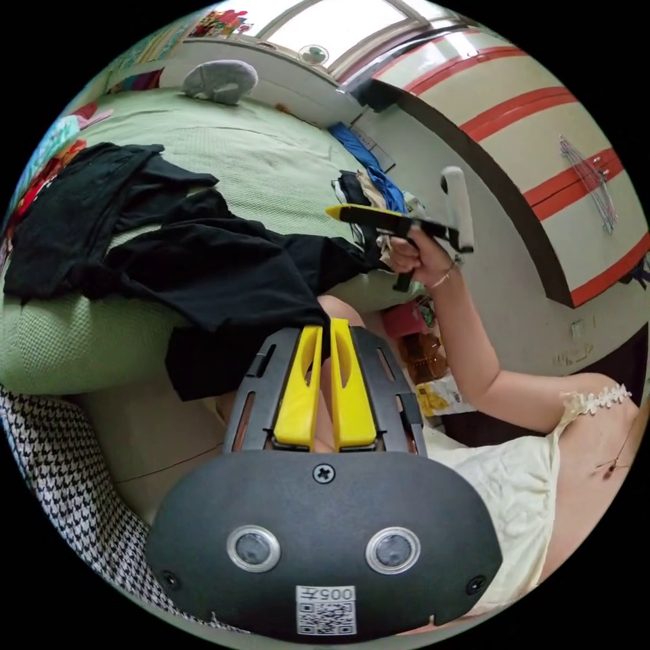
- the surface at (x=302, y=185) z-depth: 0.429 m
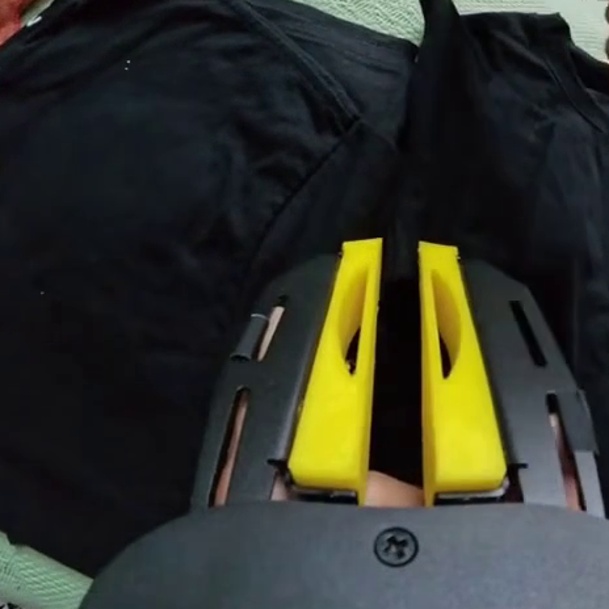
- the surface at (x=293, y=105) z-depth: 0.162 m
